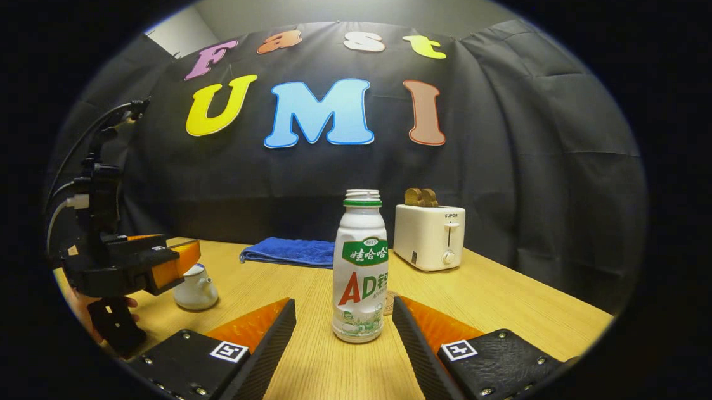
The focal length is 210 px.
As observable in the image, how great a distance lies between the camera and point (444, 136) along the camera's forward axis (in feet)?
2.130

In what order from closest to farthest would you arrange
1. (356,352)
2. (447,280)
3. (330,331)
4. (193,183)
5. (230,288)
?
(356,352), (330,331), (230,288), (447,280), (193,183)

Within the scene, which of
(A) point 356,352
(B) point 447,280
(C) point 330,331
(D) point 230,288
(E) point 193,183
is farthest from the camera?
(E) point 193,183

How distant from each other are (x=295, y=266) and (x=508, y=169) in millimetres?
837

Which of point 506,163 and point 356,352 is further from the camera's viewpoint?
point 506,163

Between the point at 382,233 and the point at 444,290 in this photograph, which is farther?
the point at 444,290

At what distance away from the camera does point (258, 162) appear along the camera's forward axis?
608mm

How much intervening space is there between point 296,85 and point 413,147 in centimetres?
48.8

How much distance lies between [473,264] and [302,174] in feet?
1.948

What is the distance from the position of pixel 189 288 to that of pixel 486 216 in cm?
85.1

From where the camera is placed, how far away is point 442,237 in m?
0.414

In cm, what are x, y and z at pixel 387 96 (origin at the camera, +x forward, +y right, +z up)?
(62.5, 11.7, 41.8)

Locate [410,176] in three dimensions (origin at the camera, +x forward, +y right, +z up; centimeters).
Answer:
(64.7, 18.0, 8.8)

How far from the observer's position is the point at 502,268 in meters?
0.405

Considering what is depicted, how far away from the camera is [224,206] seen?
61.1cm

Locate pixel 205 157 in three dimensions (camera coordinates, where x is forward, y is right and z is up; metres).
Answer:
(0.586, -0.553, 0.193)

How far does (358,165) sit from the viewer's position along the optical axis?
0.629m

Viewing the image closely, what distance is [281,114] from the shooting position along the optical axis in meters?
0.599

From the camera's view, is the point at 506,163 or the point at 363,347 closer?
the point at 363,347

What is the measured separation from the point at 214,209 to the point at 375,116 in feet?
2.233

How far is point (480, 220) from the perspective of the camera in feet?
2.089

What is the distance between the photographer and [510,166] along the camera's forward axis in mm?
619

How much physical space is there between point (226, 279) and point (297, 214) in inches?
13.43
